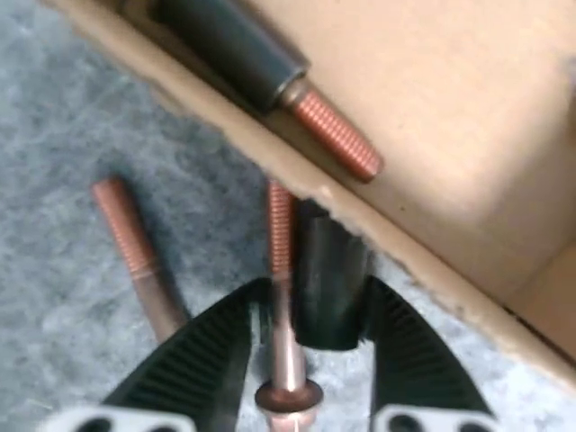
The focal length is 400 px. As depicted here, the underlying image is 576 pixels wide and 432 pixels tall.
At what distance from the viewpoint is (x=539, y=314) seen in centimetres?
12.0

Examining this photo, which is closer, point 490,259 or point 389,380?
point 389,380

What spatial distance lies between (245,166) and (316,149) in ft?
0.073

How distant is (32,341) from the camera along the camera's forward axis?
133mm

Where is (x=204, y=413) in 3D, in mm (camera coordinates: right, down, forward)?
(-19, 40, 82)

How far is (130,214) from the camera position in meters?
0.125

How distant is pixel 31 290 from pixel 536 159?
0.163m

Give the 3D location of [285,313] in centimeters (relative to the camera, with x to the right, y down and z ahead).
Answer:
(-0.5, 3.0, 12.6)

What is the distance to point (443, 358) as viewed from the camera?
0.297 ft

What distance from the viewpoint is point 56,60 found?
0.120 metres

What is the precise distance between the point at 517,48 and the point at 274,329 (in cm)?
11.1

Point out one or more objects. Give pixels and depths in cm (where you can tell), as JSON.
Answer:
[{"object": "copper bolt", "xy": [281, 269], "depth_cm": 12.6}, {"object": "cardboard box", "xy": [423, 262]}, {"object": "black sleeve", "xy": [330, 279], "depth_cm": 11.7}]

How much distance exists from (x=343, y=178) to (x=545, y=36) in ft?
0.232

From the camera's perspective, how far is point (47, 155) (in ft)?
0.408

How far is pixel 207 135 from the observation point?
0.123m

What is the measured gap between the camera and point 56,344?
13.3 centimetres

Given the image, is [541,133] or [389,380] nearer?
[389,380]

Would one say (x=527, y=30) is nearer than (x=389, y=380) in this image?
No
